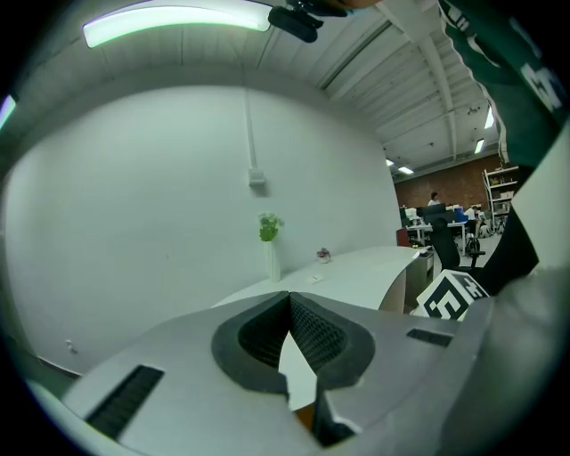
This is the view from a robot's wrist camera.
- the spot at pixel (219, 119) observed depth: 67.7 centimetres
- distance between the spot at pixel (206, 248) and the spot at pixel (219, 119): 80.1 centimetres
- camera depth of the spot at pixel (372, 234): 122.5 centimetres
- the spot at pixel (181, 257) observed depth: 55.4 centimetres
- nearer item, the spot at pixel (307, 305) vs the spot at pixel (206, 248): the spot at pixel (307, 305)
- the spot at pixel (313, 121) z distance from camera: 102.1 centimetres
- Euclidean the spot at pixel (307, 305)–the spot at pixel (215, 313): 5.9 centimetres
